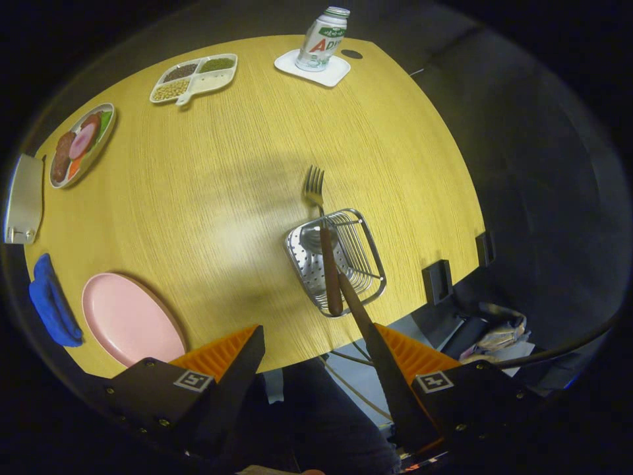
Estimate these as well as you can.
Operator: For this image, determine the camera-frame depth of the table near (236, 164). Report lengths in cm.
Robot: The camera is 28.1 centimetres from the table near (236, 164).
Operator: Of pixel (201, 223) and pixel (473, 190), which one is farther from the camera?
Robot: It would be pixel (473, 190).
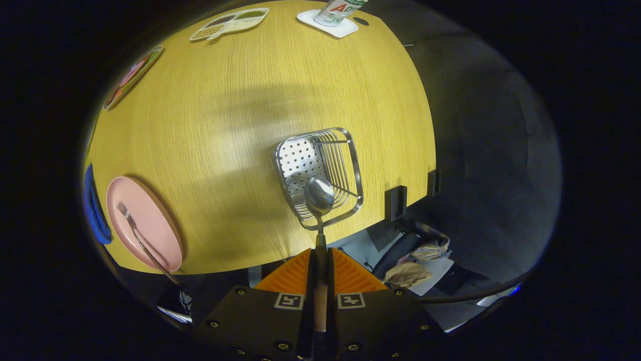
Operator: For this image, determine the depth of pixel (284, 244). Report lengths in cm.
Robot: The camera is 26.9 centimetres from pixel (284, 244).
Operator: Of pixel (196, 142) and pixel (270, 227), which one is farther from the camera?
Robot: It would be pixel (270, 227).
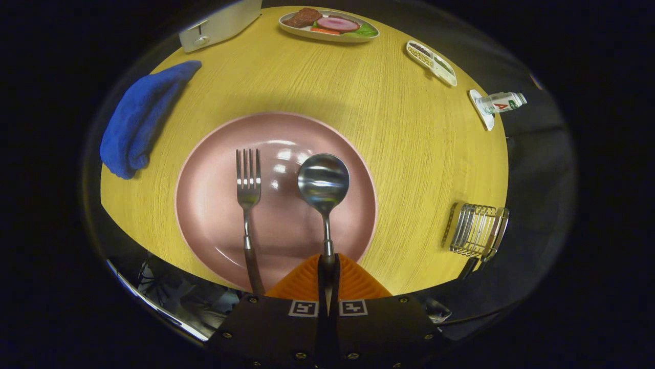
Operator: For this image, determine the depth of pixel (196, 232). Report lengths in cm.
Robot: The camera is 12.8 centimetres from pixel (196, 232).
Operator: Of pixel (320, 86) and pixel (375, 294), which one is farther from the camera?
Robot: It would be pixel (320, 86).
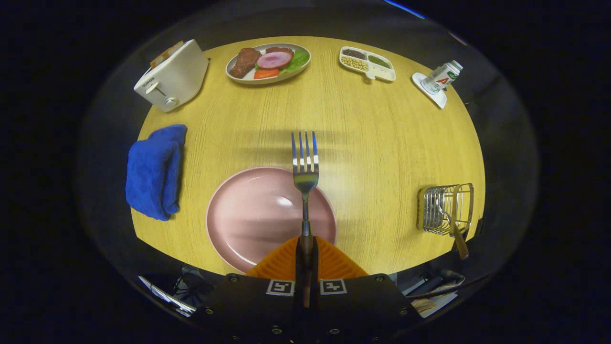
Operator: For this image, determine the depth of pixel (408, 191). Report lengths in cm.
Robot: The camera is 26.0 centimetres from pixel (408, 191).
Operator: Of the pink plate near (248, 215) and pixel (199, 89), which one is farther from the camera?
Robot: It would be pixel (199, 89).
